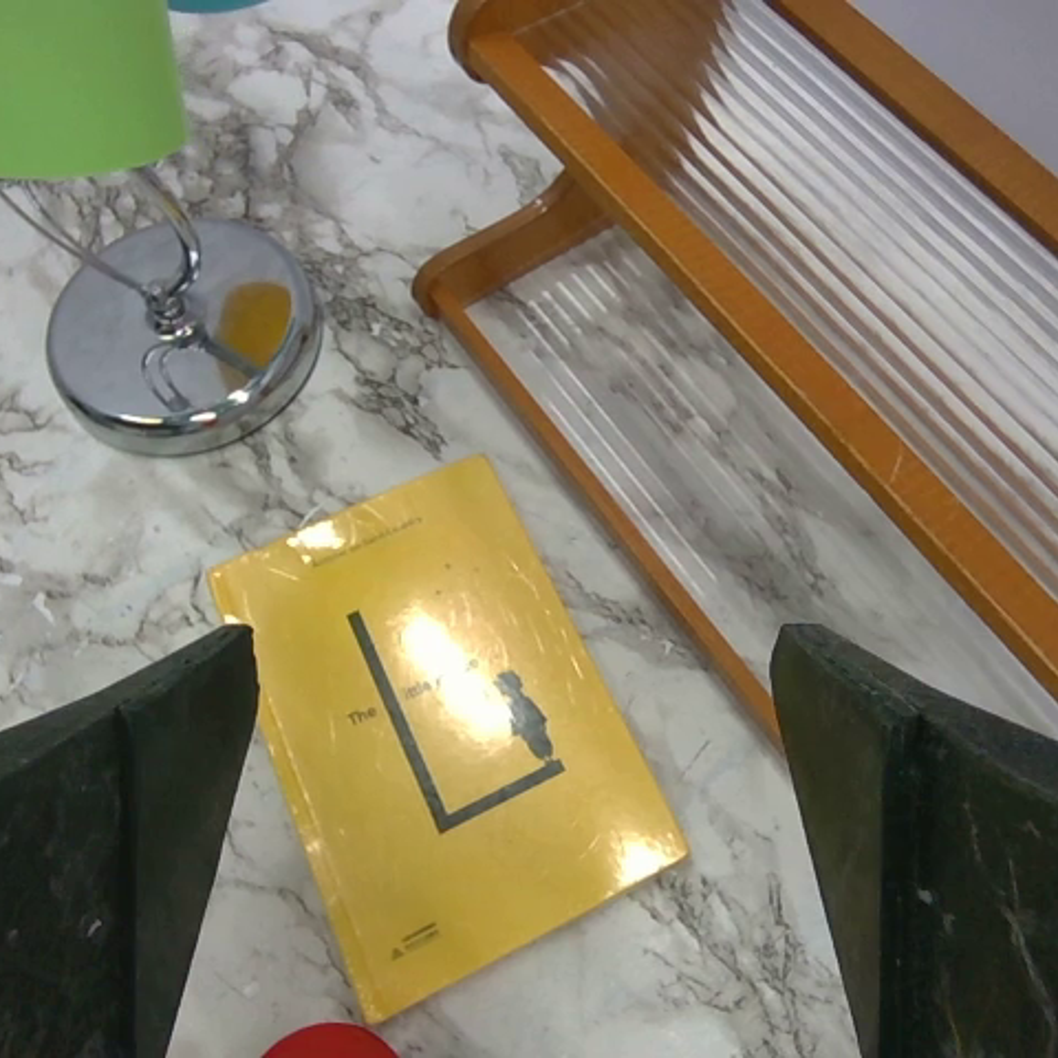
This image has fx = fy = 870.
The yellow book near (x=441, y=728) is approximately 14.8 cm in width.
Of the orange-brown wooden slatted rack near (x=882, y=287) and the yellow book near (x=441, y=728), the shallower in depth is the yellow book.
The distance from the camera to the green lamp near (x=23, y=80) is 21.4 cm.
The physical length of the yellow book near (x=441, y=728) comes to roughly 21.5 cm.
